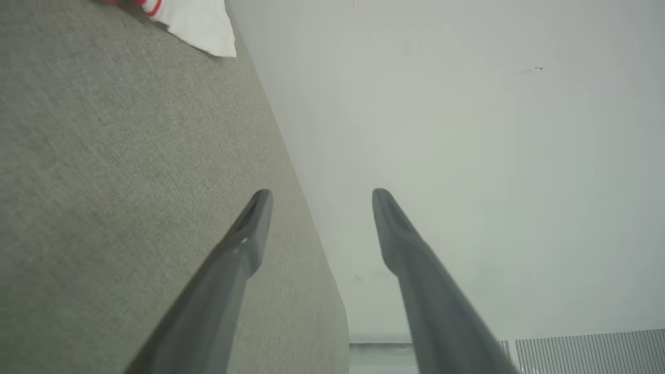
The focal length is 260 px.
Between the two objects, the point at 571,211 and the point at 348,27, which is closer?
the point at 348,27

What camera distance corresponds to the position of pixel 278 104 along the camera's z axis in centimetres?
61.1

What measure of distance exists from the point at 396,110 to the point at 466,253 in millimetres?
565

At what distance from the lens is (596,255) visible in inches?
31.35

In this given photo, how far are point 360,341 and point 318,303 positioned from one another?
989mm

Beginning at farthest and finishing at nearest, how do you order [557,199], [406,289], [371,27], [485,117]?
[557,199]
[485,117]
[371,27]
[406,289]

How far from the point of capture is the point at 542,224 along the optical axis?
2.467 feet

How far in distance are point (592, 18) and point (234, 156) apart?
71.7cm

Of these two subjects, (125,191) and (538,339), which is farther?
(538,339)

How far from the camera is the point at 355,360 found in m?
1.183

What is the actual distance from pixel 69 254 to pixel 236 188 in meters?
0.145

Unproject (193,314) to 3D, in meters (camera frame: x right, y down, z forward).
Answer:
(-0.031, 0.031, 0.056)

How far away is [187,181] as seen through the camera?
0.635ft

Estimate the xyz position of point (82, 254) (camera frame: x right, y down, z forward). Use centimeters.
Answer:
(-12.5, 3.9, 12.1)

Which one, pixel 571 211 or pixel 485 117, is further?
pixel 571 211

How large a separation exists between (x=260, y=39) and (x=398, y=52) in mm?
298

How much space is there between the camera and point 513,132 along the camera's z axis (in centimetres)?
61.0

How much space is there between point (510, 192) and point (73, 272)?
2.825ft

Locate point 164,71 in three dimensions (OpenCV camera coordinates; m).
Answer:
(-0.126, -0.080, 0.187)

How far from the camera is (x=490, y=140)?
626 millimetres

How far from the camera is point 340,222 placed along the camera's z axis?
31.68 inches

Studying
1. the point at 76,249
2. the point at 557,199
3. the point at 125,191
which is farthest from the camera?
the point at 557,199

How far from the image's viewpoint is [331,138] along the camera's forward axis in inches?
25.64
